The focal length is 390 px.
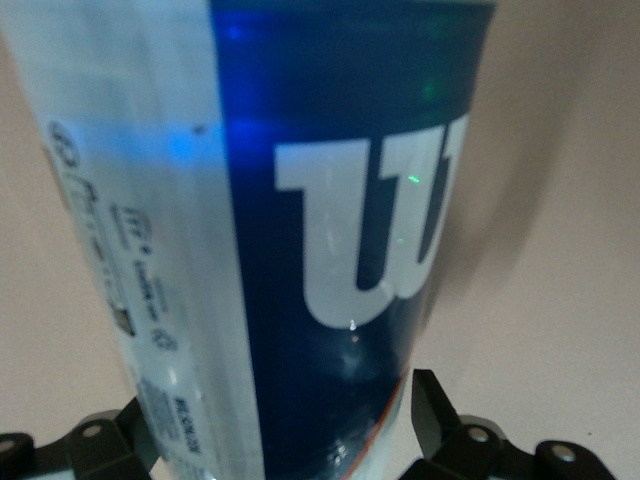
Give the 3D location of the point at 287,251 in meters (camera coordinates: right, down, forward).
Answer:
(-0.008, 0.002, 0.086)

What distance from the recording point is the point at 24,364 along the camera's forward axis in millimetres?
166

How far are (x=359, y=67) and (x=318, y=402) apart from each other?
86 mm

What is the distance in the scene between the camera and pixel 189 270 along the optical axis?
0.08m

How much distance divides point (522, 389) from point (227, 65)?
19.7cm

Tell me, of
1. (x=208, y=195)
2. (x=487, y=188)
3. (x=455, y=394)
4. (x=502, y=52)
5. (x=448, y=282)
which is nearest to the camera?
(x=208, y=195)

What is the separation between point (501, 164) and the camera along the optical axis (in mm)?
123

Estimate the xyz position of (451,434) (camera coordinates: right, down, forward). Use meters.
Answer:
(0.036, 0.054, 0.108)

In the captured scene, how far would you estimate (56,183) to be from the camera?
120 mm

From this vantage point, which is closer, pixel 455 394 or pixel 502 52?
pixel 502 52

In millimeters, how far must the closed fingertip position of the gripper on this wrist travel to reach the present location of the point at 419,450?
102

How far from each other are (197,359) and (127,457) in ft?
0.08

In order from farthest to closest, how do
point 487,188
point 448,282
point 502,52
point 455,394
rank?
point 455,394 → point 448,282 → point 487,188 → point 502,52

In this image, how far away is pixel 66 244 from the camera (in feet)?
0.44

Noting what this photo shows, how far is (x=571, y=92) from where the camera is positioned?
4.39 inches

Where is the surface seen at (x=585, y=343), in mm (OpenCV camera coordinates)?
(118, 45, 173)

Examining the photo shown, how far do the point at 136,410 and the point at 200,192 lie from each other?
80 millimetres

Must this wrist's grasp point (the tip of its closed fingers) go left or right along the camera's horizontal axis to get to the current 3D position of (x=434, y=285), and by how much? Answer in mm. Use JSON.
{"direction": "right", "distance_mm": 54}

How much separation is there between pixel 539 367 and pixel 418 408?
7.8cm

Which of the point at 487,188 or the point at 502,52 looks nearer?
the point at 502,52

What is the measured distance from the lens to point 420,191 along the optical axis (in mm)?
110

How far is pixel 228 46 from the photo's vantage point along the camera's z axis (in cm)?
6.9

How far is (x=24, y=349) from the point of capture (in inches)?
6.34

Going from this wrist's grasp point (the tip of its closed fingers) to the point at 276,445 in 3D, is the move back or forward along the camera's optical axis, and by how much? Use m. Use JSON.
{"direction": "back", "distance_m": 0.058}

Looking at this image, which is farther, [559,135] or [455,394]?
[455,394]

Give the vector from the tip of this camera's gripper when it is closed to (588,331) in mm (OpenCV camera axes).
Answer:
(127, -24, 4)

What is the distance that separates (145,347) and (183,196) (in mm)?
44
